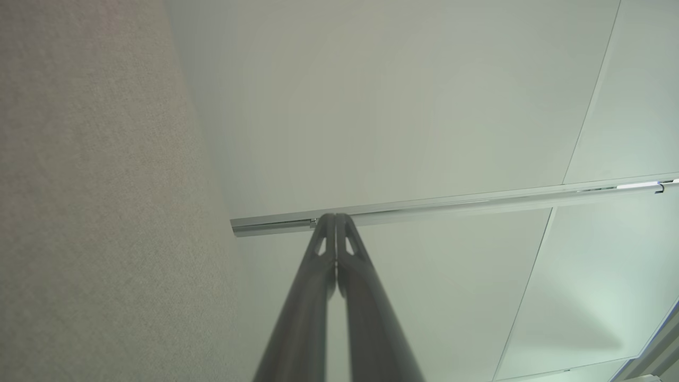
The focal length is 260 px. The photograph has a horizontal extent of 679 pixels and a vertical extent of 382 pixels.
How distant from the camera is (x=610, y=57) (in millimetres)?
495

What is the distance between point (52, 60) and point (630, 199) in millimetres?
1010

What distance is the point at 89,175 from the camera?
0.16m

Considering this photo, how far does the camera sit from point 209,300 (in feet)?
0.98

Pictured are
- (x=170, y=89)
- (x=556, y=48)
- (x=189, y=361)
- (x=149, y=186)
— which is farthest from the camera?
(x=556, y=48)

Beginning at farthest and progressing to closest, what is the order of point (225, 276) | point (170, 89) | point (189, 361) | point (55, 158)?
point (225, 276), point (170, 89), point (189, 361), point (55, 158)

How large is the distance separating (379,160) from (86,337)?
501 millimetres

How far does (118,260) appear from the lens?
0.568 ft

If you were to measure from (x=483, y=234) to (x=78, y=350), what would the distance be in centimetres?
77.2

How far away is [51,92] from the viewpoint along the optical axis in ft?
0.45

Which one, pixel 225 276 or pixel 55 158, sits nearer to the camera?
pixel 55 158

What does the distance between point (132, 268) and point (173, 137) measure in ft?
0.47

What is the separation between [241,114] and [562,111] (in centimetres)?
67.8

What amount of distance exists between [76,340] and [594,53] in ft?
2.75

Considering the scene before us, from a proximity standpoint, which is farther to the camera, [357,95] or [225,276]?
[357,95]

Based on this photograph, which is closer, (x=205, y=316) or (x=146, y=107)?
(x=146, y=107)

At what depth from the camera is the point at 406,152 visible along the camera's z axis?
553 mm

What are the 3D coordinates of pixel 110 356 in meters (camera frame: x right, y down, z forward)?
(-0.146, 0.098, 0.158)

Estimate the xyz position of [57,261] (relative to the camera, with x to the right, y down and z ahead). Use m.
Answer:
(-0.153, 0.032, 0.133)

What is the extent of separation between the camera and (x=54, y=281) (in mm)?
131

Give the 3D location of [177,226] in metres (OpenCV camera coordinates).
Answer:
(-0.158, 0.023, 0.252)

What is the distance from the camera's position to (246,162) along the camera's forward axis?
564 millimetres

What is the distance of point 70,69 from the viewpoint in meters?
0.15
